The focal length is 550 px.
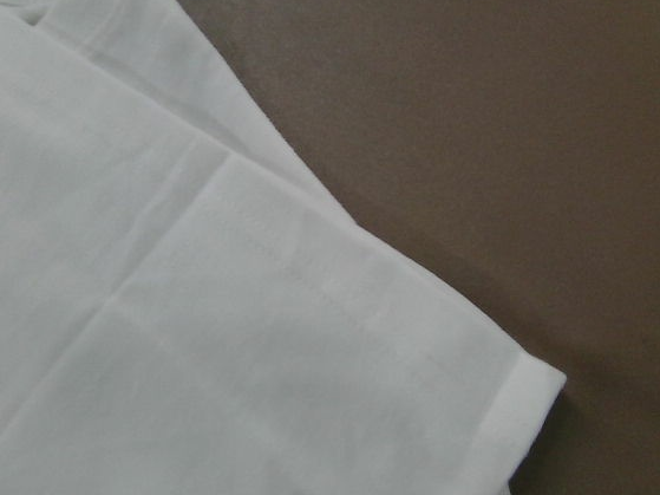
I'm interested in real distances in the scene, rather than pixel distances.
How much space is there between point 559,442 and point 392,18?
14.2 centimetres

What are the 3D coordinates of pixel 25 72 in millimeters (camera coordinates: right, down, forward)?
(-111, -64, 200)

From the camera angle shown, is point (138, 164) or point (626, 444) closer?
point (626, 444)

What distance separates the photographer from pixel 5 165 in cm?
19.5

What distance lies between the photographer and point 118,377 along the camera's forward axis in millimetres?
174

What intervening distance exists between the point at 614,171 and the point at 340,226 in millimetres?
84

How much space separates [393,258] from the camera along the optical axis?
0.165 m

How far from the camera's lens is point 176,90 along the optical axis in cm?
19.1

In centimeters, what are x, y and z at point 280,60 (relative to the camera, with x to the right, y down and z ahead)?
(-1.7, -6.5, 18.9)

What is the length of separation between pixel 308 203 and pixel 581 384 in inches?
3.75

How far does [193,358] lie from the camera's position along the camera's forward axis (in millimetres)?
171

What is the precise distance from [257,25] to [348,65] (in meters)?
0.038

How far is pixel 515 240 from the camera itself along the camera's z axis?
0.162 metres

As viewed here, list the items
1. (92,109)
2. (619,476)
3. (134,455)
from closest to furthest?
(619,476), (134,455), (92,109)

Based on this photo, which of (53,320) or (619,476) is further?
(53,320)

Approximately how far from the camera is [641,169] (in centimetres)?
15.9

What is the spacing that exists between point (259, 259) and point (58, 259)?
0.070 metres

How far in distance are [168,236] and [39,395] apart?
6.5 cm

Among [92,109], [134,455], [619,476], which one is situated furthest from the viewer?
[92,109]

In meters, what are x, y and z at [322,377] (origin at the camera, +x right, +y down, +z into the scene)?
(-0.002, 0.038, 0.162)

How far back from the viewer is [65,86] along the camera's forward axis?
0.643 ft

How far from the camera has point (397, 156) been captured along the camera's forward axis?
0.571ft

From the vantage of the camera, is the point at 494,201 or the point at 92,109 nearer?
the point at 494,201
